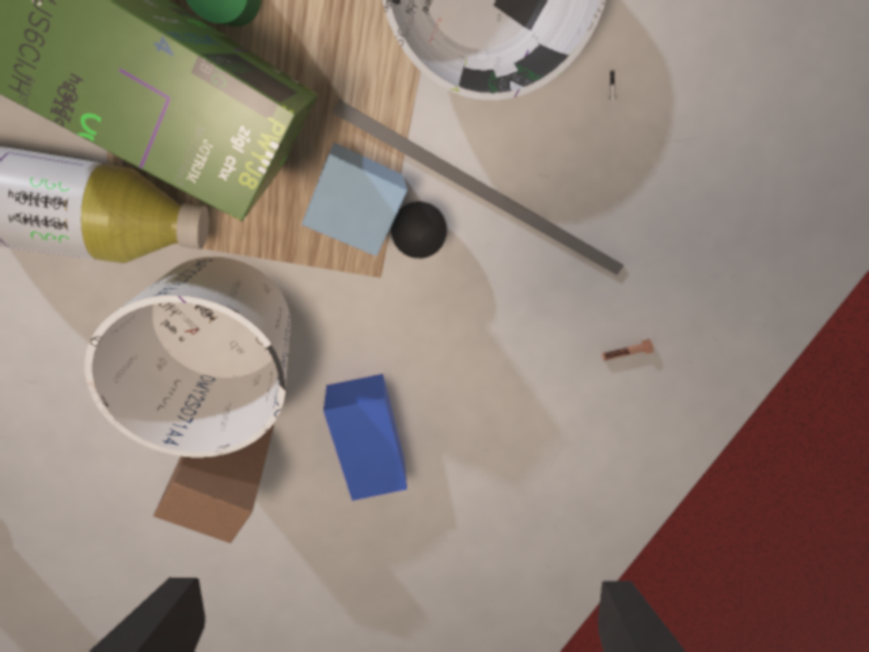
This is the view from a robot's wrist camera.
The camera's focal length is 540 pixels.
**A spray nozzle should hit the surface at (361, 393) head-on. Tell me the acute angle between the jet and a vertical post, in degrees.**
90

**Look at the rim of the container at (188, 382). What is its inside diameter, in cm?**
11.6

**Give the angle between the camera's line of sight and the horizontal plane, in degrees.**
63

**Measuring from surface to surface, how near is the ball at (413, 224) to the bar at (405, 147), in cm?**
2.3

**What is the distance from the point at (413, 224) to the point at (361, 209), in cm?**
4.1

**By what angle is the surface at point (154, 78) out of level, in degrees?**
0

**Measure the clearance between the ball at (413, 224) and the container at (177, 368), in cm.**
10.0

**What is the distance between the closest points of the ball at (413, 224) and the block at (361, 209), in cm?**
0.4

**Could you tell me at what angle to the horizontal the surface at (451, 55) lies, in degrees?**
46

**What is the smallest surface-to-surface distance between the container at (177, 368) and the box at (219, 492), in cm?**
1.6

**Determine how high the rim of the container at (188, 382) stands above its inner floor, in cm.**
8.8

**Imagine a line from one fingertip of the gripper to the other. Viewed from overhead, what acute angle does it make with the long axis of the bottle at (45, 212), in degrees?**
12

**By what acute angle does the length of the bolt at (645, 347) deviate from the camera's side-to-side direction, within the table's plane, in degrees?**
12

